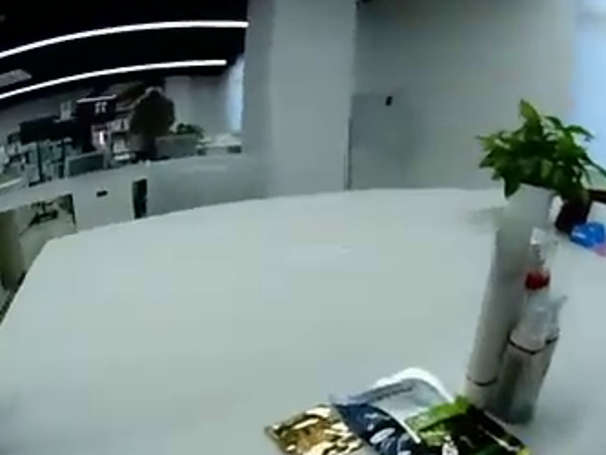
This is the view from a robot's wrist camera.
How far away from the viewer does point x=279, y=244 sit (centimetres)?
80
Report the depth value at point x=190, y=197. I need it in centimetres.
128
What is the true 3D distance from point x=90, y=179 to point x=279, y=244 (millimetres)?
2161
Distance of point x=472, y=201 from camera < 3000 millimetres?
yes
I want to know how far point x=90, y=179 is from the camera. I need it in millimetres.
2371
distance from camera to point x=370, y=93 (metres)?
3.43
